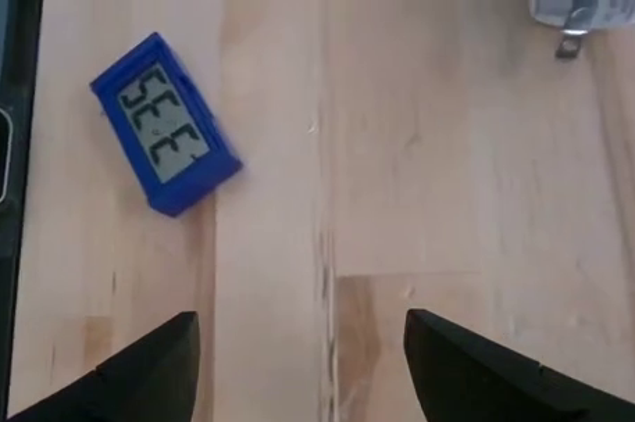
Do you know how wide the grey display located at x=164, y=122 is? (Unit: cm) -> 2.1 cm.
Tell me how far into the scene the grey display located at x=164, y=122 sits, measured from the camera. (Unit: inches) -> 6.6 in.
